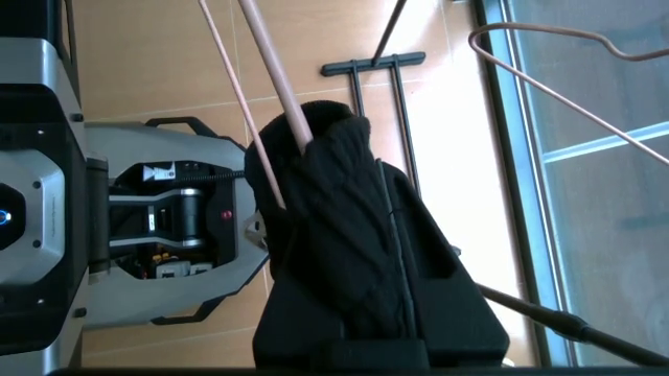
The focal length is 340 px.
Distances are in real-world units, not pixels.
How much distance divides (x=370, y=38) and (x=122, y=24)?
0.89 meters

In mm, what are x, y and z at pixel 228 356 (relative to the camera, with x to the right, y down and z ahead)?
(-339, 559, 1111)

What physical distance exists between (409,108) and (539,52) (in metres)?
0.52

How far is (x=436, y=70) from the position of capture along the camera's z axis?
1231 millimetres

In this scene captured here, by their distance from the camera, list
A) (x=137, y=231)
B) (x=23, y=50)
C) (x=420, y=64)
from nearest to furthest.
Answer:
1. (x=23, y=50)
2. (x=137, y=231)
3. (x=420, y=64)

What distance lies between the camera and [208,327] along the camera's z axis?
3.662ft

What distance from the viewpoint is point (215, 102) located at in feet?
3.84

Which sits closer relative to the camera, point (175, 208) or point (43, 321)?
point (43, 321)

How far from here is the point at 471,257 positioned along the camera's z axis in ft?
3.84

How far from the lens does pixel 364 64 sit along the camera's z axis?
3.990 ft

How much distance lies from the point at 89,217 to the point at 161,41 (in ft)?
3.25

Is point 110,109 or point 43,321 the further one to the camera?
point 110,109

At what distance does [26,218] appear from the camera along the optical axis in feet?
1.12

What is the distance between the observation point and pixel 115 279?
88.3 cm

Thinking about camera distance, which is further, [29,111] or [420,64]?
[420,64]

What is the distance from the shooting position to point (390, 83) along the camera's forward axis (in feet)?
4.01

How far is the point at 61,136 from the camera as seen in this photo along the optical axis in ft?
1.21

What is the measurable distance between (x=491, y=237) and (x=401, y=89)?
2.020 feet

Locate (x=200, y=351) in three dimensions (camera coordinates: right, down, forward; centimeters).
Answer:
(-43.2, 54.1, 110.9)

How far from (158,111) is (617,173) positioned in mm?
1483

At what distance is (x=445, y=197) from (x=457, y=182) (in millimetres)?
70

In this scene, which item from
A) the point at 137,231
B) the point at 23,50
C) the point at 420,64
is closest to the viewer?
the point at 23,50

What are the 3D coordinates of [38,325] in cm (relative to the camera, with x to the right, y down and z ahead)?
(-29.7, 13.9, 33.8)
